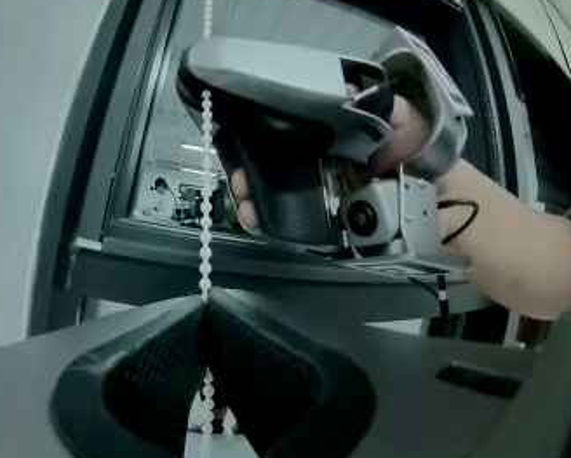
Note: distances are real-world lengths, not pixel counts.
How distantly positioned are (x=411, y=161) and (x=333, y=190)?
1.87 inches

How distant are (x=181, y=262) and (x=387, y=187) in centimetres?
27.1

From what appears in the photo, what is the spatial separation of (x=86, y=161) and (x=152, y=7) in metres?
0.261

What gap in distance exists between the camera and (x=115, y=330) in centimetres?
6.7

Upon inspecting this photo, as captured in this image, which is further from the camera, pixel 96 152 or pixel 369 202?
pixel 96 152

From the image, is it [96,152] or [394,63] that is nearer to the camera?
[394,63]

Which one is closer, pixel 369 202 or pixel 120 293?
pixel 369 202

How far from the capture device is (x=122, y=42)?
25.1 centimetres

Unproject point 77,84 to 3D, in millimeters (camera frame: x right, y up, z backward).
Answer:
(-240, 168, -211)

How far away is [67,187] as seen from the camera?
0.724 feet

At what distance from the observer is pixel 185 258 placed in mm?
331

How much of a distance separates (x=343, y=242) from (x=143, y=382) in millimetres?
128

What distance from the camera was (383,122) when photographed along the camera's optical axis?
137 mm

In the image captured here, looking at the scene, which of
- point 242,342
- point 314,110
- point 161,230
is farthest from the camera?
point 161,230

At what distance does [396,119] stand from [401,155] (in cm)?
2.1

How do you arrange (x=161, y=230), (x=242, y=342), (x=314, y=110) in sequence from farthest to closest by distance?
(x=161, y=230) → (x=314, y=110) → (x=242, y=342)

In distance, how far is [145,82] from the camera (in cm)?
30.0

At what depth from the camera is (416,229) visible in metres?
0.153

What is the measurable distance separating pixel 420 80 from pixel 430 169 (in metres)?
0.051

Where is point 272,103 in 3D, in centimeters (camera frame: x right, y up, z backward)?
(-0.4, 6.1, -12.0)

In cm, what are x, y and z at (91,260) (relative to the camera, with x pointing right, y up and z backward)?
(-23.9, -5.2, -27.6)

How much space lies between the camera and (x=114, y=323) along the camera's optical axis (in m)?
0.071

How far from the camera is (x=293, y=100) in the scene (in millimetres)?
119
